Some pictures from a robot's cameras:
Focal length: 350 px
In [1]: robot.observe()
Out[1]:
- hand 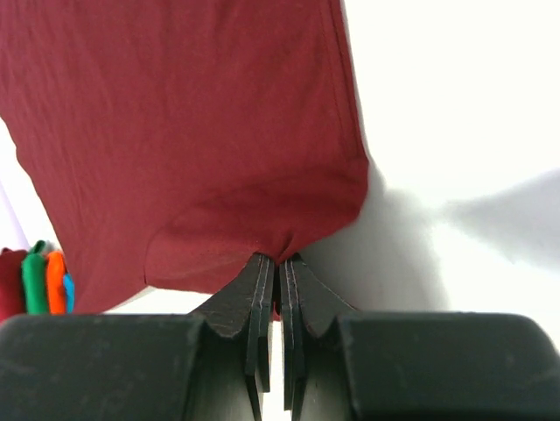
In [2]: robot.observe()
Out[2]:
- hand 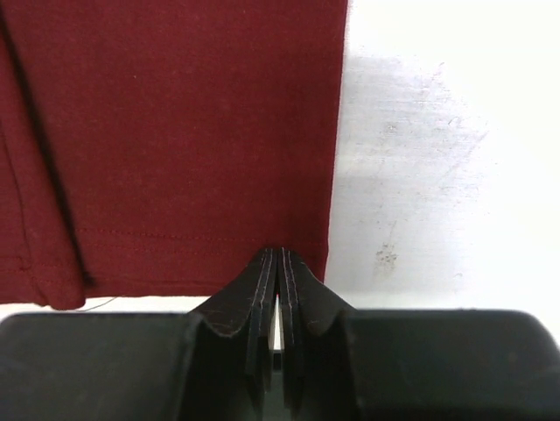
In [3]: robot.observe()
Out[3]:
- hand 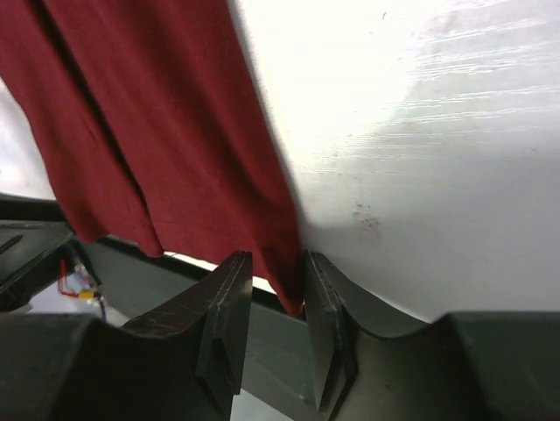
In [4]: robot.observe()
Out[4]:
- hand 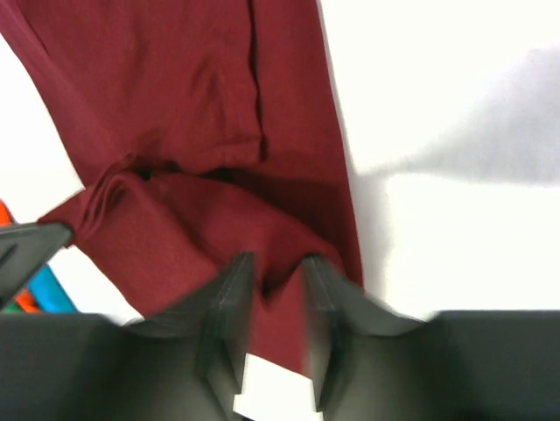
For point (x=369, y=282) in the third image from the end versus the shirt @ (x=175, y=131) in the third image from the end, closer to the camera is the shirt @ (x=175, y=131) in the third image from the end.
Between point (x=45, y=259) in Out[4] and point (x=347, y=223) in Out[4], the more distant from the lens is point (x=45, y=259) in Out[4].
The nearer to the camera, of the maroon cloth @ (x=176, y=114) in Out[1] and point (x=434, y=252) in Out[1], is point (x=434, y=252) in Out[1].
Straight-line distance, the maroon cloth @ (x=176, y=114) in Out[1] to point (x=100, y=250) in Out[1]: 0.253 m.
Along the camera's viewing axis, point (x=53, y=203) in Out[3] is 0.315 m out.
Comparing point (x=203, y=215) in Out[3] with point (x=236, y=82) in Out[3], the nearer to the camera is point (x=236, y=82) in Out[3].
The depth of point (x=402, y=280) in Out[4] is 0.199 m.
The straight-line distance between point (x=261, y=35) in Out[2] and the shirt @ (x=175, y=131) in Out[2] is 0.048 m.
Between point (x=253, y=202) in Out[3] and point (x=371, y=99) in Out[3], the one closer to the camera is point (x=371, y=99) in Out[3].
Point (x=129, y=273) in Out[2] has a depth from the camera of 0.158 m.
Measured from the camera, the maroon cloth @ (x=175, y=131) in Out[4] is 0.221 m away.
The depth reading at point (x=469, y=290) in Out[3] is 0.106 m.
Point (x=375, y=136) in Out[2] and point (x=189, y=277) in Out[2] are 0.103 m apart.
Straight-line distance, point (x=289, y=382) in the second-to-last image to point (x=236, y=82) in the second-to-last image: 0.214 m.
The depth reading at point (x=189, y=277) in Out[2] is 0.160 m.
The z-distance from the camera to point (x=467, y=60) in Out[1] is 0.132 m.
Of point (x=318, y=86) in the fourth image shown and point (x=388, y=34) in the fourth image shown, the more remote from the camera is point (x=318, y=86) in the fourth image shown.
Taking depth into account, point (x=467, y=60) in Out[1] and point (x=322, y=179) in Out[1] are 0.087 m apart.
